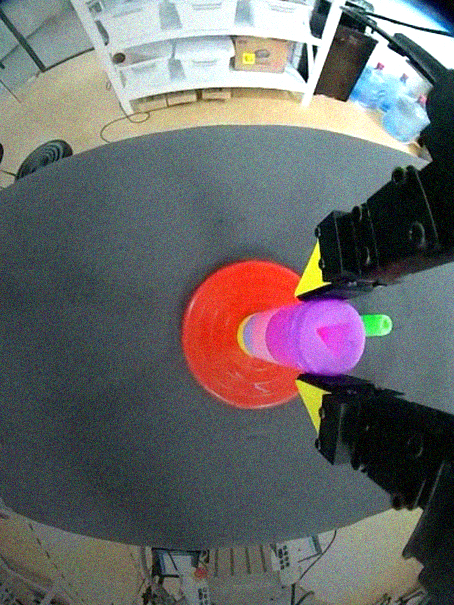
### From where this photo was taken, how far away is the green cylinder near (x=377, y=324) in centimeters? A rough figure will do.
25

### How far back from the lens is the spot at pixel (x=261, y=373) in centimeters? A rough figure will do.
26

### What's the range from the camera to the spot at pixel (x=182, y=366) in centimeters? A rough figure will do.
28

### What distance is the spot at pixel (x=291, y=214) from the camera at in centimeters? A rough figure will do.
31

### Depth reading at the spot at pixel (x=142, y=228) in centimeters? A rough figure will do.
30

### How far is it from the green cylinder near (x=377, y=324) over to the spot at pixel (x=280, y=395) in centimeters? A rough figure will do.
14

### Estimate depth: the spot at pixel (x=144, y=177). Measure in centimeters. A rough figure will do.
30

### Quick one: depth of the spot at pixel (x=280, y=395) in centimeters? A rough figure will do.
26

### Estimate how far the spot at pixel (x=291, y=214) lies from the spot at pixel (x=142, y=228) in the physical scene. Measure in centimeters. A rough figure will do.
19

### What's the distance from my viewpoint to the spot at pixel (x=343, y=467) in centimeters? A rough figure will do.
28

